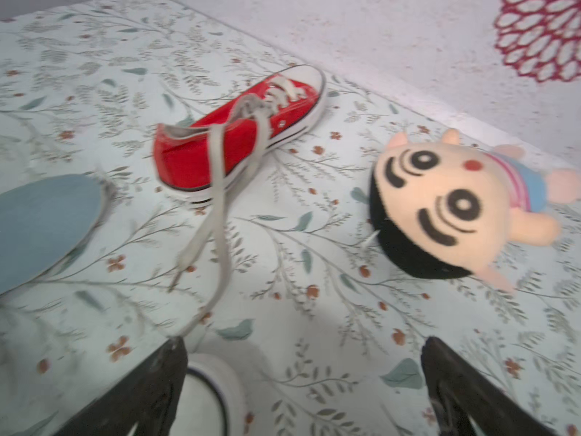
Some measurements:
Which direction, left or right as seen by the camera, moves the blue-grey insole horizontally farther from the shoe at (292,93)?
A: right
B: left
B
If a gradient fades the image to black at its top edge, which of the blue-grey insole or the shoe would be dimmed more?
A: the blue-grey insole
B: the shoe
B
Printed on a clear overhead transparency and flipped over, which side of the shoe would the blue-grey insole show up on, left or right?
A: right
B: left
A
